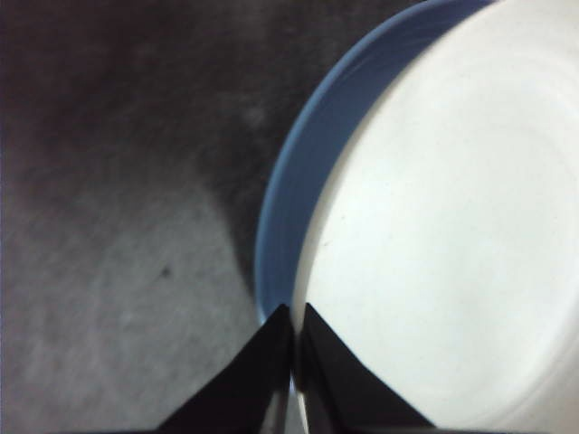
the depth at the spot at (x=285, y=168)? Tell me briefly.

It's roughly 17.6 centimeters from the lens.

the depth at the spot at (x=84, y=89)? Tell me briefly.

It's roughly 13.7 centimeters from the lens.

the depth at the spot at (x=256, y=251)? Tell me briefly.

It's roughly 18.0 centimeters from the lens.

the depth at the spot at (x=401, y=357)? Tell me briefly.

It's roughly 16.9 centimeters from the lens.

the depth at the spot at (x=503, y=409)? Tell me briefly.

It's roughly 20.2 centimeters from the lens.

